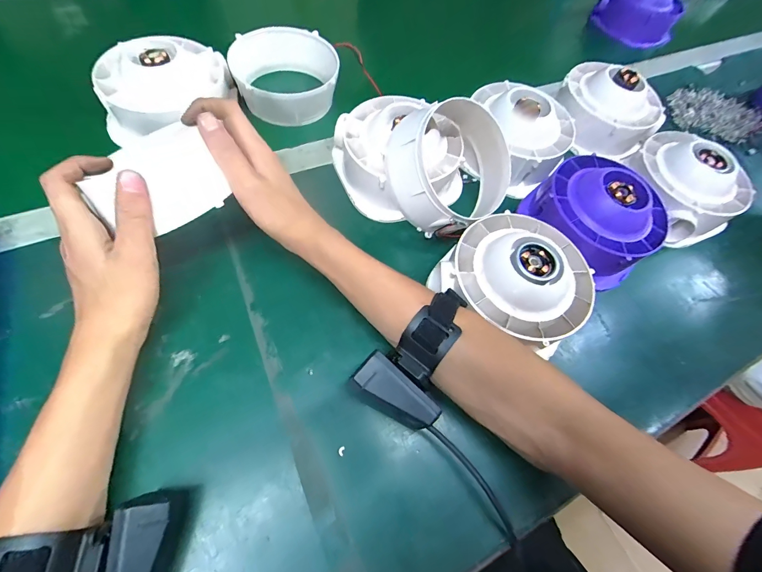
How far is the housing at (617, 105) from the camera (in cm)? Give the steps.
Opposite edges: (555, 98), (660, 98)
True size: about 14.3 cm
Apparent size = 660 - 555 = 105 px
Focal length: about 350 px
Depth = focal length * true size / apparent size = 350 * 14.3 / 105 = 47.7 cm
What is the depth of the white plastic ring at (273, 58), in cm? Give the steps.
Opposite edges: (227, 65), (339, 65)
True size: about 13.7 cm
Apparent size = 339 - 227 = 112 px
Depth = focal length * true size / apparent size = 350 * 13.7 / 112 = 42.8 cm
